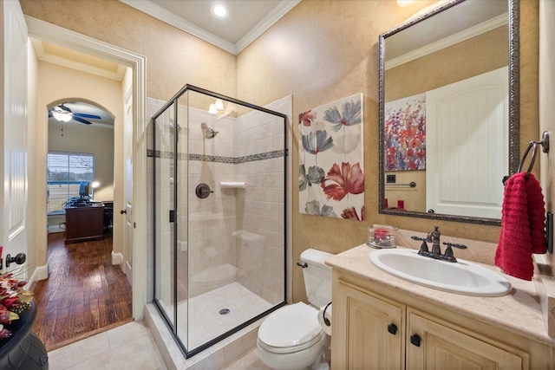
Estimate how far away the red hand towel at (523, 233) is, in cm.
75.2
